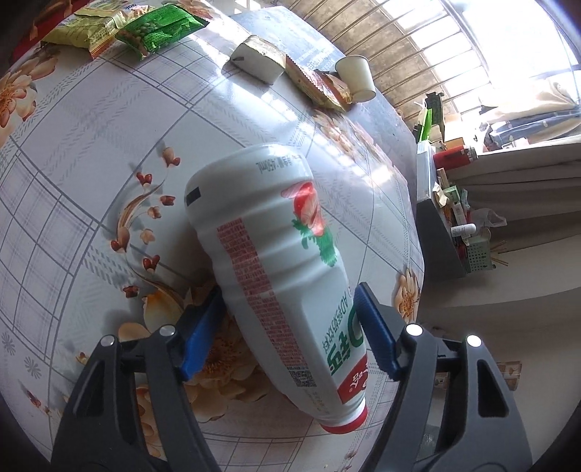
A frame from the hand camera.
Question: So how far away from us is pixel [411, 102] in this picture? Measure in centimetres.
Answer: 146.2

Question: Do you see an orange wrapper anywhere?
Answer: yes

Question: Find a paper cup. Give the pixel, then the depth in centimetres. (Use "missing" if it's out of view.)
Answer: [356, 76], 32.9 centimetres

